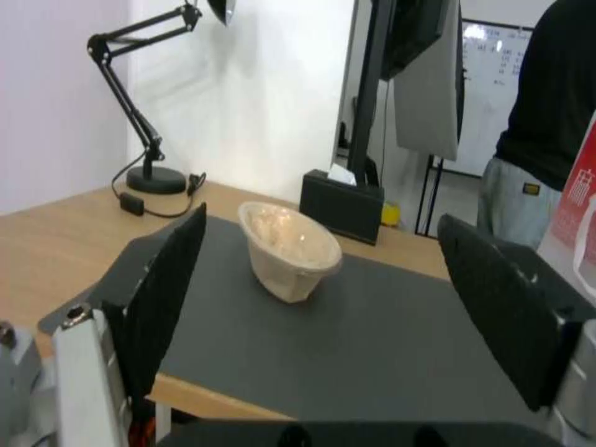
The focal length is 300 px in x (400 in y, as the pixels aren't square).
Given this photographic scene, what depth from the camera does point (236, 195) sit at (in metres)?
0.870

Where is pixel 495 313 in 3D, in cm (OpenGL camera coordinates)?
(6.6, -2.2, -9.9)

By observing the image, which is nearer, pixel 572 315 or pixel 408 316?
pixel 572 315

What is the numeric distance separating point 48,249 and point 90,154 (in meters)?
0.525

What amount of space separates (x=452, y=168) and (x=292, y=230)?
2560 millimetres

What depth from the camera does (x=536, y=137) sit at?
3.783ft

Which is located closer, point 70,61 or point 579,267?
point 579,267

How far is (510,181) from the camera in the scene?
47.29 inches

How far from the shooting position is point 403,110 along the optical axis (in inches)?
80.45

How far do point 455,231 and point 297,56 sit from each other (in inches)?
32.92

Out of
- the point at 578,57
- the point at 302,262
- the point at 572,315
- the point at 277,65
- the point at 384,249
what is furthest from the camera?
the point at 578,57

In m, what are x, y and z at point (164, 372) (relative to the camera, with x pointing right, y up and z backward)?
(-0.137, -0.114, -0.310)

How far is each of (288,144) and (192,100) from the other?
12.71 inches

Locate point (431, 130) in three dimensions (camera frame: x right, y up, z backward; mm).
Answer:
(839, 444, -1884)

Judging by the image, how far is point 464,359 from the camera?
41.4cm

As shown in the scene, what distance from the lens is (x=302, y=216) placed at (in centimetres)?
55.5

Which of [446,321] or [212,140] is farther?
[212,140]

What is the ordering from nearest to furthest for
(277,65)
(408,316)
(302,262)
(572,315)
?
(572,315)
(302,262)
(408,316)
(277,65)

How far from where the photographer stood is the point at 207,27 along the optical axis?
897 millimetres

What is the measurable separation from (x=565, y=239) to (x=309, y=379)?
428 millimetres

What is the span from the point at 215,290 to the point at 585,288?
0.529 m

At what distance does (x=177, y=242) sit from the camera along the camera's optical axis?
103 millimetres

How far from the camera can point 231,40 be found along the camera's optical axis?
89.0cm
